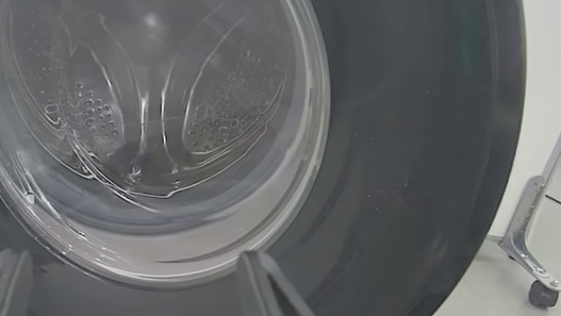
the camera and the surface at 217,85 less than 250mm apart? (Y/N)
N.
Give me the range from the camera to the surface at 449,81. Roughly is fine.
Approx. 262mm.
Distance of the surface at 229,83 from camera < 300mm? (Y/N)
N.
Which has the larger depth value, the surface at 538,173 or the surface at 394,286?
The surface at 538,173.
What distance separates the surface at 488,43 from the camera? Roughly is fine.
Approx. 248mm.
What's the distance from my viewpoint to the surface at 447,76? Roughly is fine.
Approx. 262mm.
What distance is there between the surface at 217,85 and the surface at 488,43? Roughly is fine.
Approx. 223mm.
